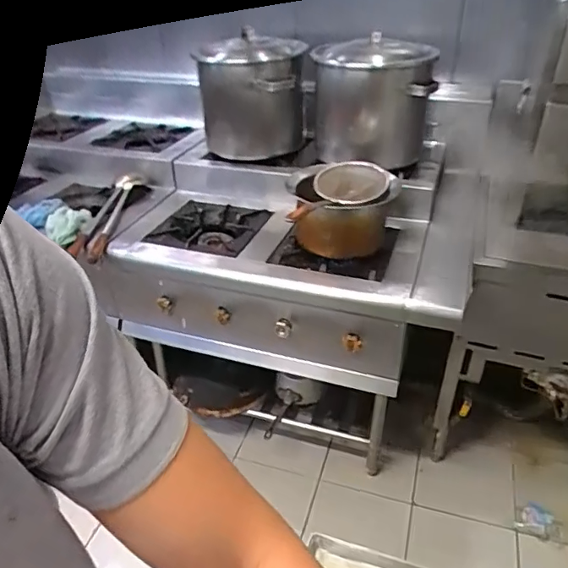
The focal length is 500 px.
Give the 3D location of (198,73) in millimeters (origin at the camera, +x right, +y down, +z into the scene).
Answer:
(-298, -729, 1744)

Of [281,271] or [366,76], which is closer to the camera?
[281,271]

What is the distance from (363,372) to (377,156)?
2.311ft

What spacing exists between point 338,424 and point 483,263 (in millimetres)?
752

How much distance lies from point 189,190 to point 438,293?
0.960 m

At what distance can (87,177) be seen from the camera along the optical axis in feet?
5.979

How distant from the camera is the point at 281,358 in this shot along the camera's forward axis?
138.2cm

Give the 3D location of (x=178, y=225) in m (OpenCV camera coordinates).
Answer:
(-0.327, -0.182, 1.560)

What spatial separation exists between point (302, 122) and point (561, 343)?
1.169 m

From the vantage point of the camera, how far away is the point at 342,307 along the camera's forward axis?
1.242m

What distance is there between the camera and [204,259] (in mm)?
1392

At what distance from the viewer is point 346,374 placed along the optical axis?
1.346 m

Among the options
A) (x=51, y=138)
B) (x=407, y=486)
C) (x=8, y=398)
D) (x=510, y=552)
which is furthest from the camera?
(x=51, y=138)

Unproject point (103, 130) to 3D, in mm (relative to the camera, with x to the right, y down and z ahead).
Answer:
(-756, -643, 2106)

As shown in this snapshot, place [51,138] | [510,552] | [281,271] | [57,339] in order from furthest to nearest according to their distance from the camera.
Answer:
1. [51,138]
2. [510,552]
3. [281,271]
4. [57,339]

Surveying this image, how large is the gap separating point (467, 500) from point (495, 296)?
724 mm

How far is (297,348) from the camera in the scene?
1.354 m

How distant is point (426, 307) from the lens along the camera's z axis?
3.813ft

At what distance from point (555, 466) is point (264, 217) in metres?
1.249

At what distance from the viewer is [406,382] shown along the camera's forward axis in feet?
6.135

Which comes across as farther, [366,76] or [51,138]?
[51,138]

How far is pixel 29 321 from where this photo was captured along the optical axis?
0.253 meters

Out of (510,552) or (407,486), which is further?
(407,486)
